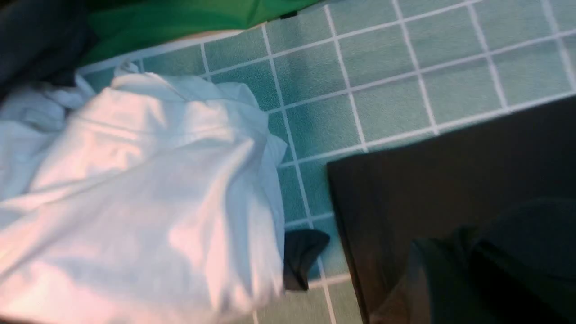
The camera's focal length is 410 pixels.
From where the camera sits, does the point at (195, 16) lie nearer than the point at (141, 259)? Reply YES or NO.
NO

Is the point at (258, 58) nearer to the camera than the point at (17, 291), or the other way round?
Looking at the point at (17, 291) and the point at (258, 58), what sits nearer the lens is the point at (17, 291).

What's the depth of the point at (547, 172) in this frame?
The depth at the point at (547, 172) is 25.3 centimeters.

